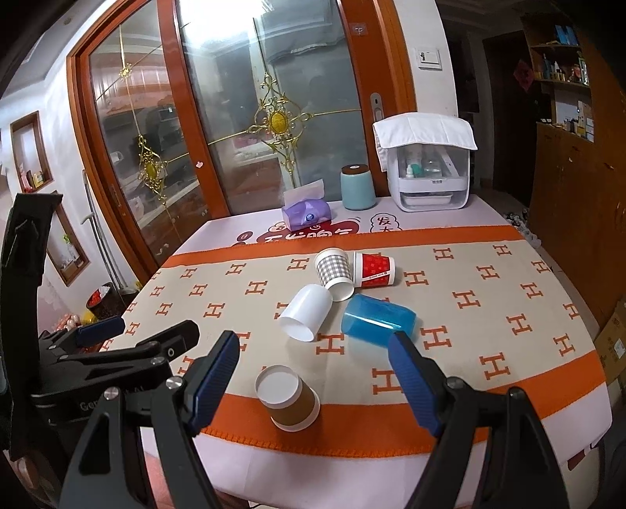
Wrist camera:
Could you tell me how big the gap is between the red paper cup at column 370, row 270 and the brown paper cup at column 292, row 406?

Approx. 21.8 cm.

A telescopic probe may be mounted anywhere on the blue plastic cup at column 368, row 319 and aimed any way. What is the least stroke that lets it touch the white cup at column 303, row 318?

Approx. 3.7 cm.

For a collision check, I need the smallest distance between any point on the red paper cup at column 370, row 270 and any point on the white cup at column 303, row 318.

Approx. 5.7 cm.

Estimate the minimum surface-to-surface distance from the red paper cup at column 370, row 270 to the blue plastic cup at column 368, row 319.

Approx. 7.3 cm.

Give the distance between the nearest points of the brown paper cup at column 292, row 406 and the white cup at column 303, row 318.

Approx. 9.6 cm.

